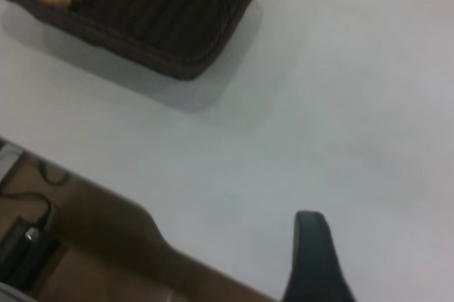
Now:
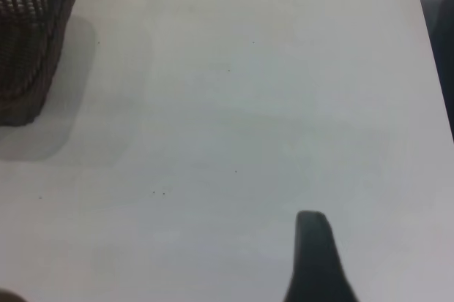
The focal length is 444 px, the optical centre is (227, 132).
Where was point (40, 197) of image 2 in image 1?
[184, 144]
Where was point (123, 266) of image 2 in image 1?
[232, 221]
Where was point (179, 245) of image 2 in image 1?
[282, 221]
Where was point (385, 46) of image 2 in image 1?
out of view
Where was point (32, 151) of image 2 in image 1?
[187, 105]
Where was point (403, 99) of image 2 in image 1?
out of view
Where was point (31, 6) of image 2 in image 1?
out of view
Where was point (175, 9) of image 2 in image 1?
[339, 8]
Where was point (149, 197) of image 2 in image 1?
[268, 172]
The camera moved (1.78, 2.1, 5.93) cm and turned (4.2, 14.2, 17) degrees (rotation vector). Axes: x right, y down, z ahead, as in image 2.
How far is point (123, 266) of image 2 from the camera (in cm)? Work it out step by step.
Match in image 1: (232, 221)
Lens distortion: small
Corrected for the turn = (232, 221) rotated by (-4.2, -14.2, -17) degrees = (153, 268)
Shift in x = 153 − 123 = 30 px
Pixels from centre = 153 − 227 = -74 px
Depth = (focal length × move right − pixels from centre × move ahead) ÷ shift = (444 × 1.78 − (-74) × 5.93) ÷ 30 = (790.32 − (-438.82)) ÷ 30 = 1229.14 ÷ 30 = 41.0 cm
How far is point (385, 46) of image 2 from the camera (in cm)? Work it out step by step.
Match in image 1: out of view, so can't triangulate
Depth ≈ 59.6 cm
